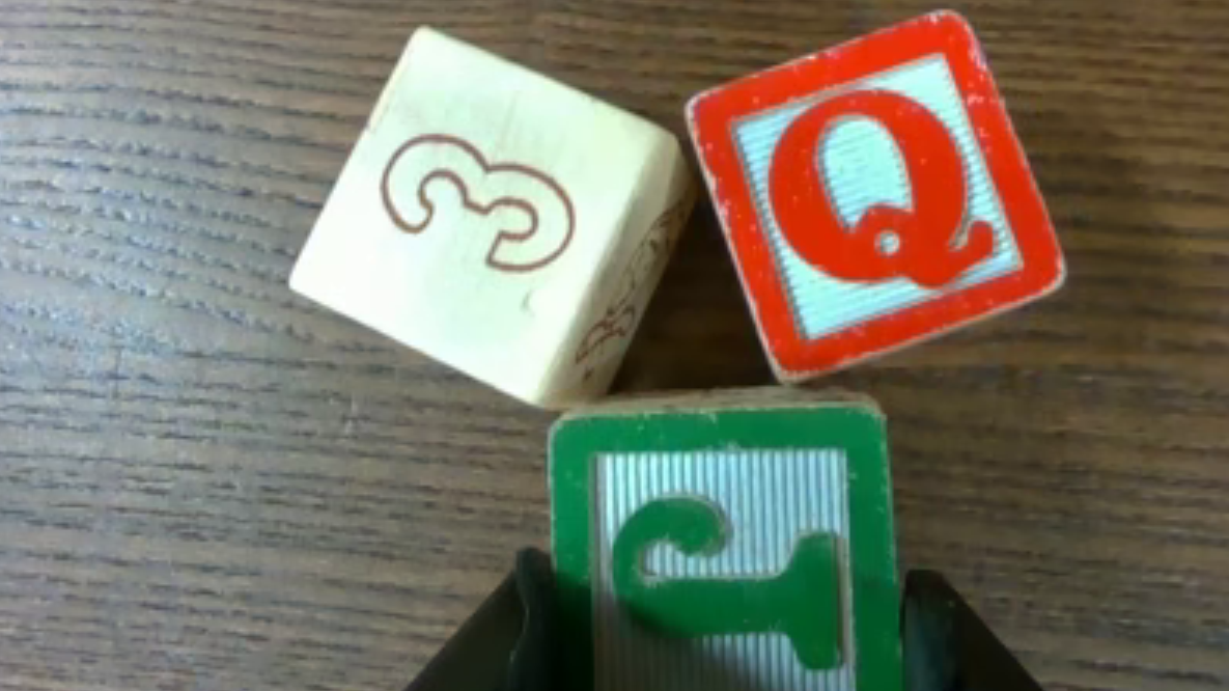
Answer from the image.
Would you mind estimating how wide the red-lettered block at pixel (x=857, y=144) is? Give it in meters.
0.030 meters

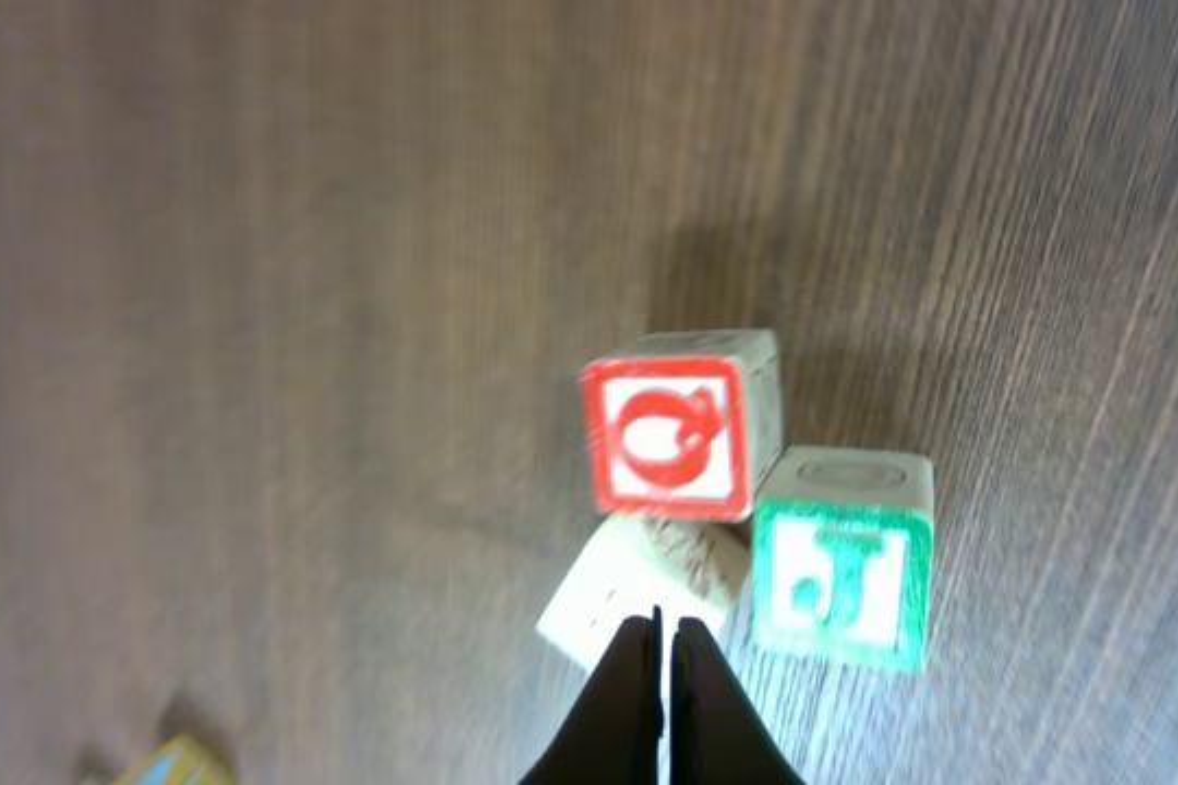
Would you mind estimating how wide the green-lettered block at pixel (x=843, y=504) is? Give it in meters.
0.030 meters

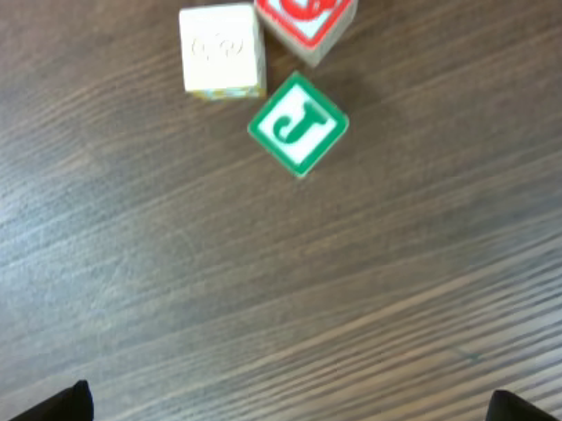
Would you mind estimating how wide the green-marked block at pixel (x=300, y=124) is? Give it in meters.
0.030 meters

